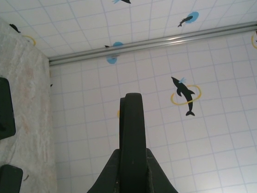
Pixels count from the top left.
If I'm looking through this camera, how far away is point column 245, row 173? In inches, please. 27.9 inches
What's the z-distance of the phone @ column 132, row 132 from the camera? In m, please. 0.085 metres
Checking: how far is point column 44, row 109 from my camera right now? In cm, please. 66.2 centimetres
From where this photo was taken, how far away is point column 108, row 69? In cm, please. 82.1 centimetres
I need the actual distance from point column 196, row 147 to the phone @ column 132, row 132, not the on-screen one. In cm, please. 73.4 centimetres
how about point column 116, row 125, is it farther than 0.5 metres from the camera yes
